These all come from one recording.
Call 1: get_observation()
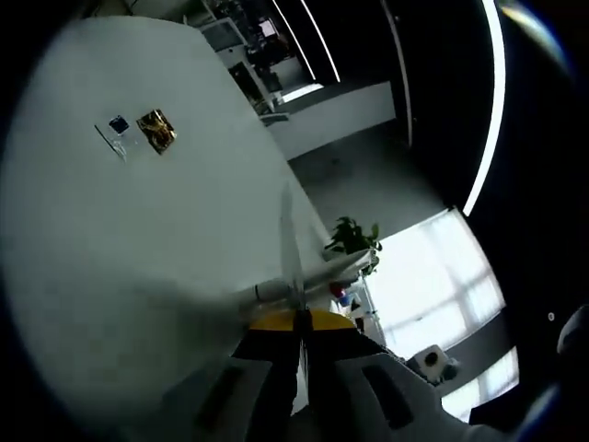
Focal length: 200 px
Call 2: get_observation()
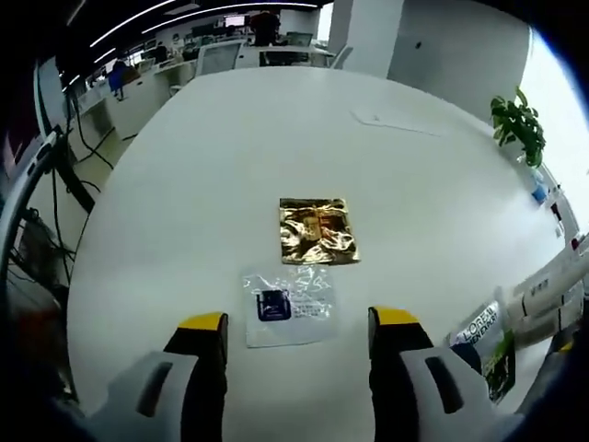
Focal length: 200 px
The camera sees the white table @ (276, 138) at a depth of 0.25 metres.
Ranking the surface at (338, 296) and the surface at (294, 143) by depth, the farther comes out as the surface at (294, 143).
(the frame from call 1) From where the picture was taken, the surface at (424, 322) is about 1.75 metres away.
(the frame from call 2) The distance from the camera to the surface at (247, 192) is 0.19 metres.
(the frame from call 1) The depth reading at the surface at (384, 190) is 2.90 metres.
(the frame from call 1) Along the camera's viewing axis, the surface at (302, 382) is 0.27 metres out.
